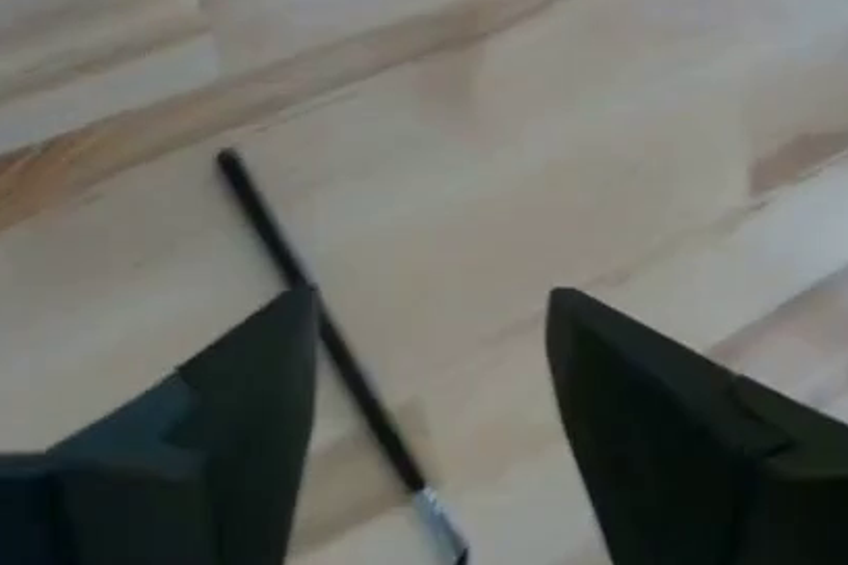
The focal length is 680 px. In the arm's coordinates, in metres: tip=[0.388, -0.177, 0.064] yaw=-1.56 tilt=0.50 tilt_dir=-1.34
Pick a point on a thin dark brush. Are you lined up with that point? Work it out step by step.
Thin dark brush: at (333, 354)
Going straight down, the gripper lands at: (313, 237)
Error right in the picture ≈ 0.005 m
Error up in the picture ≈ -0.031 m
Picture right, in the arm's axes = (cos(yaw), sin(yaw)) = (cos(-1.56), sin(-1.56)) = (0.011, -1.000)
Picture up, in the arm's axes = (-sin(yaw), cos(yaw)) = (1.000, 0.011)
Move = error right × picture right + error up × picture up = 0.005 × (0.011, -1.000) + (-0.031) × (1.000, 0.011) = (-0.031, -0.005) m
New position = tip + move = (0.388, -0.177) + (-0.031, -0.005) = (0.357, -0.182) m
Length of the move = √((-0.031)² + (-0.005)²) = 0.031 m
Lined up (within 0.02 m)? 0.031 ≥ 0.02, so no
